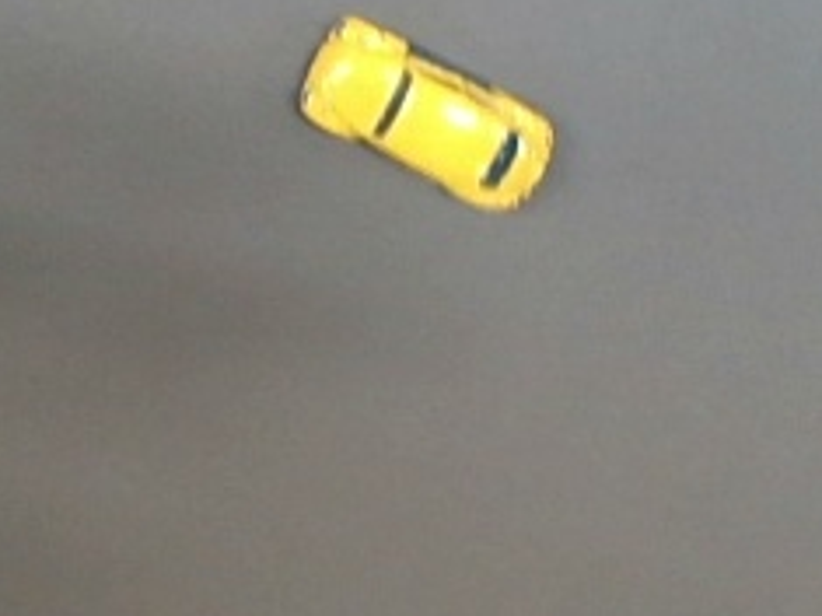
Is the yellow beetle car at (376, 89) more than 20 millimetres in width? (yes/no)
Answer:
Yes.
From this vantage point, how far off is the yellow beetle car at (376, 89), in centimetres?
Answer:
The camera is 54.1 centimetres from the yellow beetle car at (376, 89).
